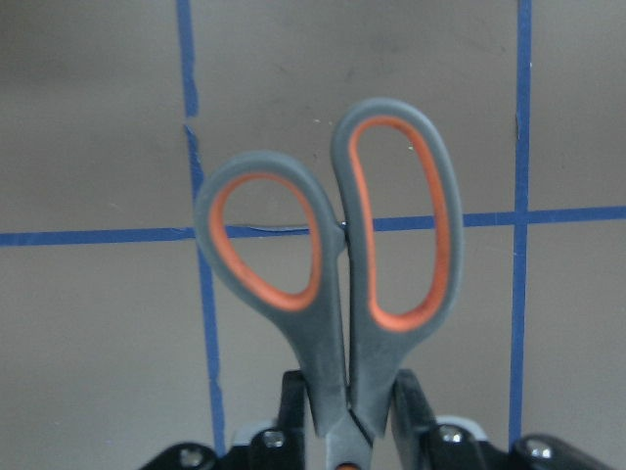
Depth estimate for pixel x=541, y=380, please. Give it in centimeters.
Approximately 35.9cm
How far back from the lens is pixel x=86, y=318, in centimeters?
Approximately 35.0cm
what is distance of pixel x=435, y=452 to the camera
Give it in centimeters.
Approximately 10.6cm
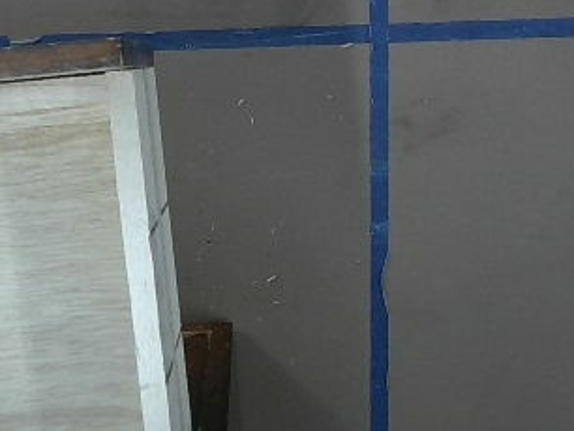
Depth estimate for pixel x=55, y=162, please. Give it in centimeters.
Approximately 33.1cm
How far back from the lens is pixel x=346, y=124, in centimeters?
Approximately 45.5cm
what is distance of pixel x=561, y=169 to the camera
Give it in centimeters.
Approximately 46.6cm
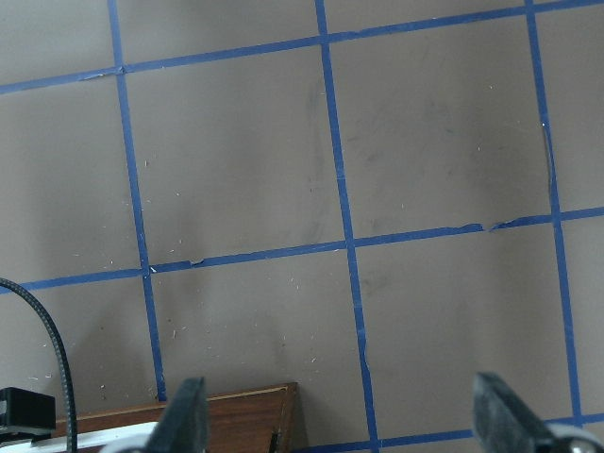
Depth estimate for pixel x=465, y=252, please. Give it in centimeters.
Approximately 50.6cm
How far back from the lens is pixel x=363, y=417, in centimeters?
Approximately 51.5cm
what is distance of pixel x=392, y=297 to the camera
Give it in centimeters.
Approximately 51.1cm
